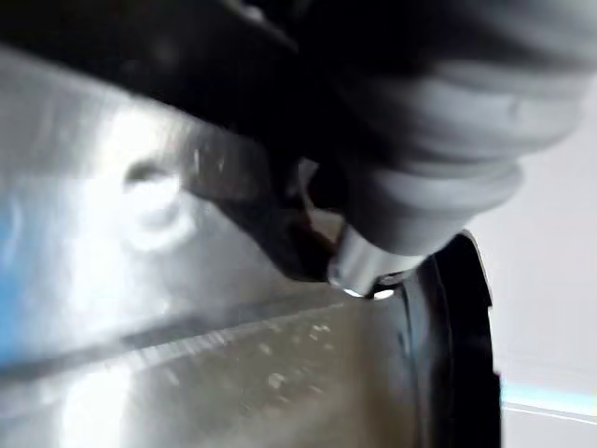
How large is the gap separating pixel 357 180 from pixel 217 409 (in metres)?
0.082

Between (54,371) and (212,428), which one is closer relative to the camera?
(54,371)

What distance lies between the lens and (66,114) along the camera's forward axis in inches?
2.59

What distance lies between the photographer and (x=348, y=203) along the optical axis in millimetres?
88

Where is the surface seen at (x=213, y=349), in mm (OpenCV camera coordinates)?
(-29, 36, 87)

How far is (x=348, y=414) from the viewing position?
164 millimetres

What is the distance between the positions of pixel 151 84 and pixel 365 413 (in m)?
0.220

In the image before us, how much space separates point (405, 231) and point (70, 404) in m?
0.092

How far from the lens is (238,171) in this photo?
9.6 centimetres

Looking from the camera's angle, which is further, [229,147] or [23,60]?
[229,147]

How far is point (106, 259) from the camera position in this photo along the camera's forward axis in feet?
0.230

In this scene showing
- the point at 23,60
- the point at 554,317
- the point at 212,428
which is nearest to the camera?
the point at 23,60

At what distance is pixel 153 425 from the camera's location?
0.249 ft

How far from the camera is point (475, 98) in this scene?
0.067 m

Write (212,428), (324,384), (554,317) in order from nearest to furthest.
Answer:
1. (212,428)
2. (324,384)
3. (554,317)

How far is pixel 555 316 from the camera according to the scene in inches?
20.00

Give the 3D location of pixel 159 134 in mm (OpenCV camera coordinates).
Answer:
(-42, -28, 80)

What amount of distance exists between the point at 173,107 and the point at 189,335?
0.219 ft

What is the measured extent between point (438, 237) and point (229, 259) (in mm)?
66

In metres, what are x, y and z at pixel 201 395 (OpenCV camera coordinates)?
(-0.031, 0.048, 0.083)

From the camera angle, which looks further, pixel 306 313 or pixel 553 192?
pixel 553 192

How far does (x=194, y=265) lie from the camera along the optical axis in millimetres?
85

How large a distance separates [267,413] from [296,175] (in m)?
0.088
